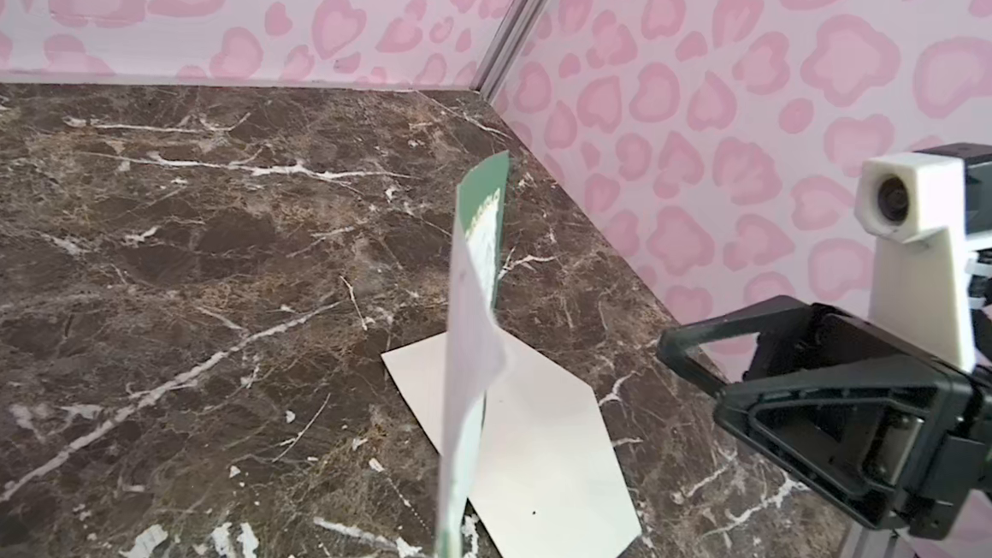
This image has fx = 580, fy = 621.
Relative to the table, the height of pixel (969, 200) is 33cm.
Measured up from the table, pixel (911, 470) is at 25cm.
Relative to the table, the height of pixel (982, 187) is 33cm.
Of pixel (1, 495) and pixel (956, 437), pixel (1, 495) is lower.
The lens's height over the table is 36cm.
